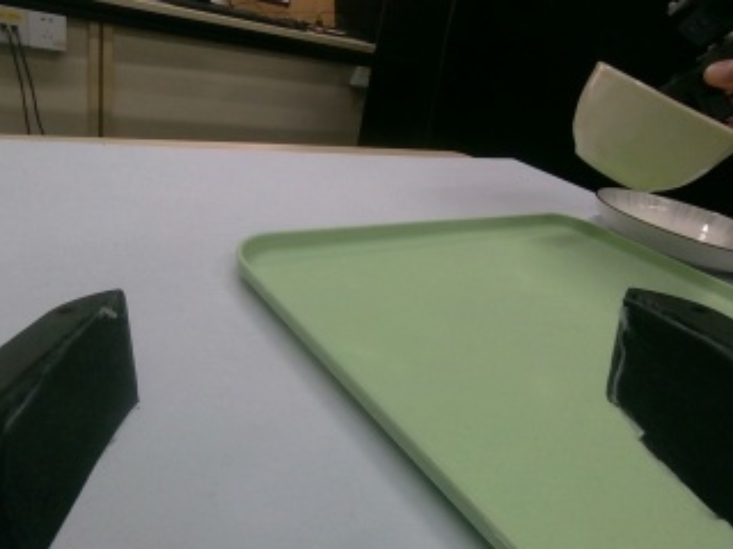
20 cm: is pixel 35,209 farther than that from the camera? True or false?
Answer: True
checking depth order, the bowl @ 647,129 or pixel 301,239 nearer the camera? Reply in plain English.
Answer: Comparing the bowl @ 647,129 with pixel 301,239, the nearer to the camera is pixel 301,239.
Is pixel 548,380 further away from the camera than pixel 422,211? True or false?
Answer: False
